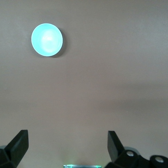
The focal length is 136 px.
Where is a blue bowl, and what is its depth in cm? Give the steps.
Location: (47, 39)
Edges: (46, 23), (46, 56)
Size in the image = 56 - 23 = 33 px
Actual size: about 12.3 cm
Distance = focal length * actual size / size in the image = 136 * 12.3 / 33 = 50.7 cm
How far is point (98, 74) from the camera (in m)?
0.580
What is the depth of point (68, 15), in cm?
53.0
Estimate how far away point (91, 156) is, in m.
0.675
